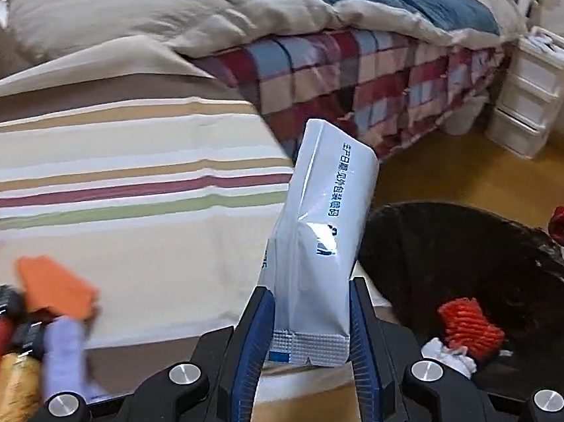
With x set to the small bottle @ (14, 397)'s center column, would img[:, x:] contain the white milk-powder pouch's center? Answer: Yes.
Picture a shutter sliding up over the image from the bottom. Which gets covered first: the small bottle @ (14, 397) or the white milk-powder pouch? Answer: The small bottle.
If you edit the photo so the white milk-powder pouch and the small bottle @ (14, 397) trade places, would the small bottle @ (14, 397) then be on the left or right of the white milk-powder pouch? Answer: Right.
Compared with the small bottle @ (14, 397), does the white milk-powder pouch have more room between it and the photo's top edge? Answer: No.
